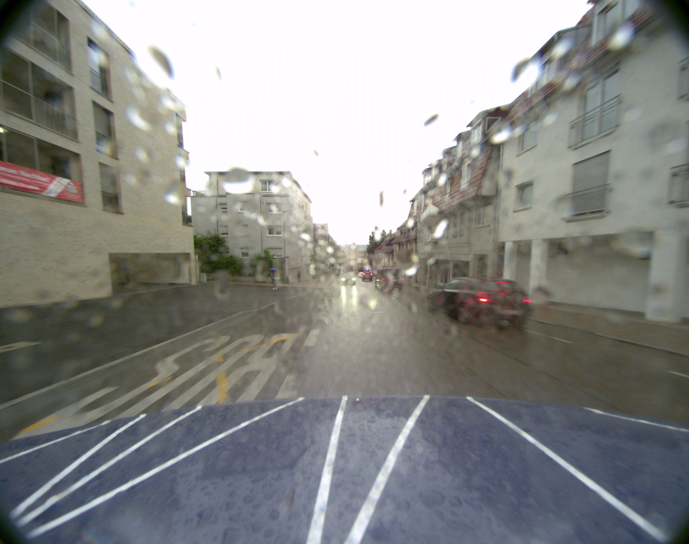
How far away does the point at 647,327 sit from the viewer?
23.0ft

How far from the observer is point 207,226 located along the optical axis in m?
30.0

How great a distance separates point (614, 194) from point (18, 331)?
58.3 ft

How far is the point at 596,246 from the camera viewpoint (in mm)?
9983

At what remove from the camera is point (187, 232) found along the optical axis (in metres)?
19.0

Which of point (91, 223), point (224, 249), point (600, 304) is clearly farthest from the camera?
point (224, 249)

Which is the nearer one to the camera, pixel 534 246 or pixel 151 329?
pixel 151 329

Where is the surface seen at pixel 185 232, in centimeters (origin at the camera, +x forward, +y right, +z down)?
(1867, -1241, -323)

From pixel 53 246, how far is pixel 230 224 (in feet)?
63.0

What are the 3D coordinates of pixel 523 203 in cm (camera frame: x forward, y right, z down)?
(1225, 898, -360)

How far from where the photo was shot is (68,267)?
1062 cm

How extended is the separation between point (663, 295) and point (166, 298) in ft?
65.6

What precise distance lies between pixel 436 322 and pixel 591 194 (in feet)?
24.2

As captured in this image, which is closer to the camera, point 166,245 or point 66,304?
point 66,304

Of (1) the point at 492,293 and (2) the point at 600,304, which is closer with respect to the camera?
(1) the point at 492,293

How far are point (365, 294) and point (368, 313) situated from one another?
805 cm

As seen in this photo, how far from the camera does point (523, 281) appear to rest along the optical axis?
45.9ft

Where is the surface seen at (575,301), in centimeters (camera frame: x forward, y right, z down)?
(1090, 1035, 121)

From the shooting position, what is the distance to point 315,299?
1506 cm

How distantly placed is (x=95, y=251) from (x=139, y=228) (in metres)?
3.07

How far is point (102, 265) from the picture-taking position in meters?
12.2

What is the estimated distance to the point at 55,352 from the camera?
16.0ft

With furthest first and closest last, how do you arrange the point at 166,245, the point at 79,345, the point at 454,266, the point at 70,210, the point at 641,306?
the point at 454,266 → the point at 166,245 → the point at 70,210 → the point at 641,306 → the point at 79,345
